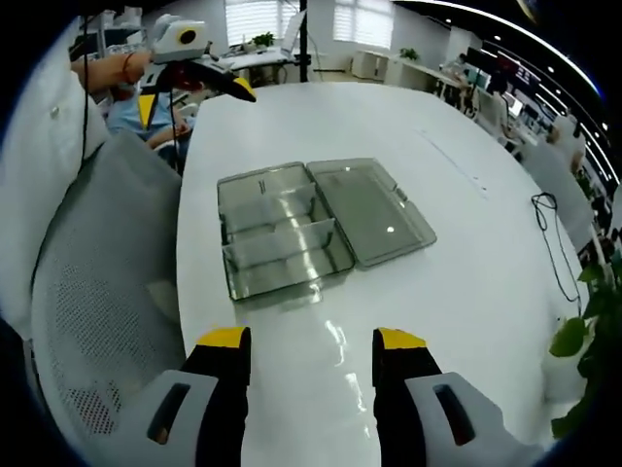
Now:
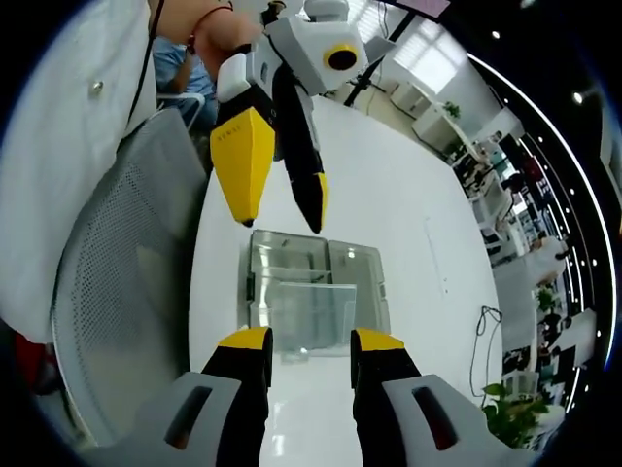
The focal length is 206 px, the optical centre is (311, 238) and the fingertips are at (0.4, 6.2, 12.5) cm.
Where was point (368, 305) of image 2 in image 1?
[389, 213]
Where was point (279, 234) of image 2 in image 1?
[248, 177]
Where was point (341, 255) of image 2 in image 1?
[330, 175]
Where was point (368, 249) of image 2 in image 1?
[361, 160]
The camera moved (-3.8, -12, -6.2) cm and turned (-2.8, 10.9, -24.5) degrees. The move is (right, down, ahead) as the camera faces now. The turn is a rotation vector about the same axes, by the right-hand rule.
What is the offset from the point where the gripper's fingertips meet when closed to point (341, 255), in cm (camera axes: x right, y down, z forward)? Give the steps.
Same point in image 1: (330, 175)
Lens distortion: small
Without the rotation = (330, 175) rotated by (2.8, -10.9, 24.5) degrees = (319, 170)
Parallax in y = 170 - 255 = -85 px
Pixels from centre = 170 - 238 = -68 px
Depth = (focal length * move down - pixels from centre * move ahead) / parallax = (206 * (-12) - (-68) * (-6.2)) / (-85) = (-2472 - 421.6) / (-85) = -2893.6 / (-85) = 34.0 cm
Right of the camera = (x - centre x) * depth / focal length = (341 - 311) * 34.0 / 206 = 5.0 cm
Down from the camera = (y - centre y) * depth / focal length = (255 - 238) * 34.0 / 206 = 2.8 cm
From the fingertips = (right, down, depth) - fingertips = (5.0, 2.8, 34.0) - (0.4, 6.2, 12.5) = (4.6, -3.4, 21.5) cm
Between the fingers? no
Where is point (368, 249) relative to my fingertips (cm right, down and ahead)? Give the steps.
Same point in image 1: (361, 160)
Lens distortion: small
Without the rotation = (361, 160) rotated by (2.8, -10.9, 24.5) degrees = (351, 171)
Parallax in y = 171 - 249 = -78 px
Pixels from centre = 171 - 238 = -67 px
Depth = (focal length * move down - pixels from centre * move ahead) / parallax = (206 * (-12) - (-67) * (-6.2)) / (-78) = (-2472 - 415.4) / (-78) = -2887.4 / (-78) = 37.0 cm
Right of the camera ~ 10.5 cm
Down from the camera ~ 2.0 cm
From the fingertips = (right, down, depth) - fingertips = (10.5, 2.0, 37.0) - (0.4, 6.2, 12.5) = (10.1, -4.2, 24.5) cm
Between the fingers? no
